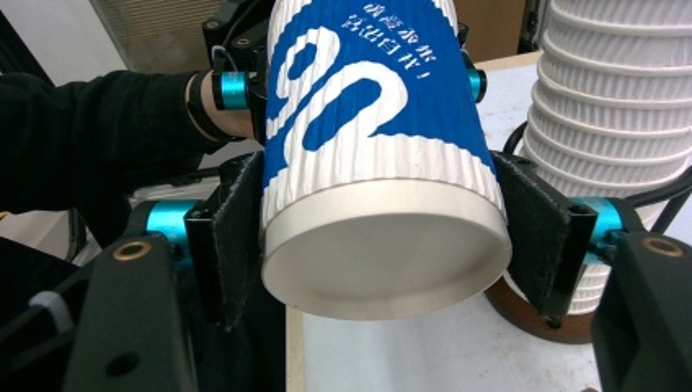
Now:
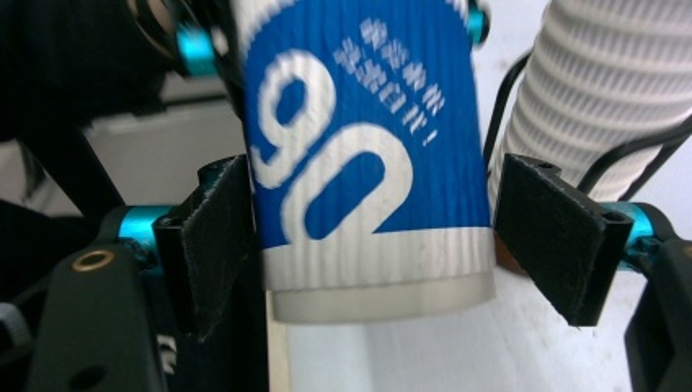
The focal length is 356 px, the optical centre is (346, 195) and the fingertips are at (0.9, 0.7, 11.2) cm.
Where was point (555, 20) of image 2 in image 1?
[541, 95]
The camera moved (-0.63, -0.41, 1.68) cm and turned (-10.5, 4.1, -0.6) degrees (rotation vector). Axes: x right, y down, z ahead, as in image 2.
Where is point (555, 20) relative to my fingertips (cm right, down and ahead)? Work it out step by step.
Same point in image 1: (541, 95)
Lens distortion: small
Without the rotation = (541, 95) rotated by (10.5, -4.1, 0.6) degrees = (523, 27)
Parallax in x = 523 - 555 = -32 px
Pixels from centre = 523 - 346 = 177 px
Depth = (focal length * move right - pixels from centre * move ahead) / parallax = (356 * (-0.63) - 177 * 1.68) / (-32) = (-224.28 - 297.36) / (-32) = -521.64 / (-32) = 16.3 cm
Right of the camera ≈ 9.7 cm
Down from the camera ≈ -8.1 cm
Offset = (right, down, depth) - fingertips = (9.7, -8.1, 16.3) - (0.9, 0.7, 11.2) = (8.8, -8.8, 5.1) cm
Would the fingertips close on that exact spot? no
